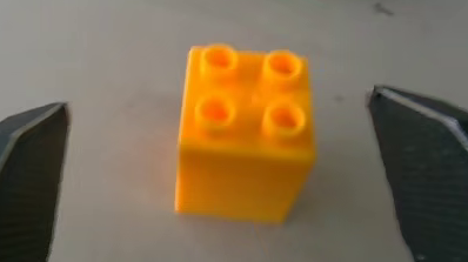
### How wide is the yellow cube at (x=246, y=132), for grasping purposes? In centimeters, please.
3.0 cm

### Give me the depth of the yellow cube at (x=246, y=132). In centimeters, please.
10.7 cm

